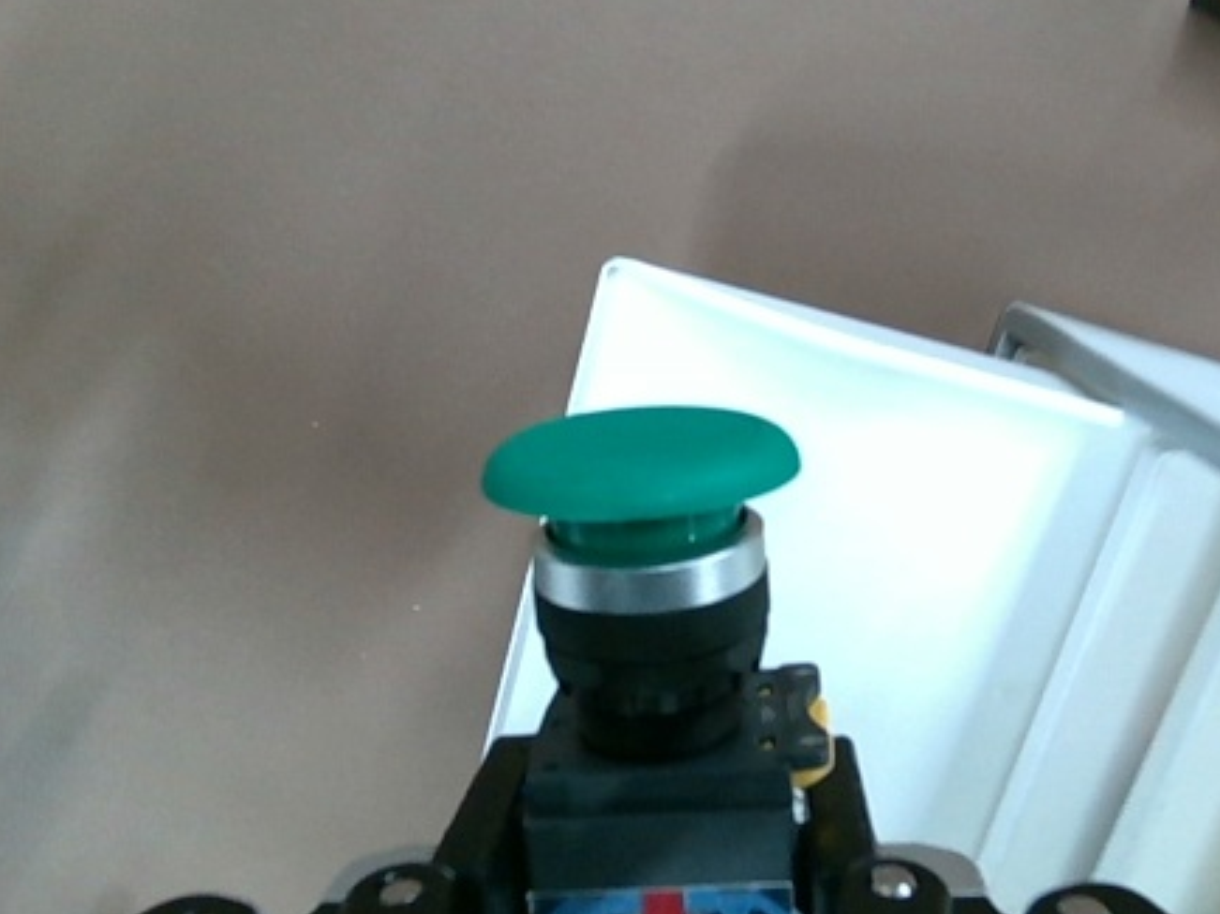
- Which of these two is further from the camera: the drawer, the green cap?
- The drawer
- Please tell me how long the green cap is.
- 3.6cm
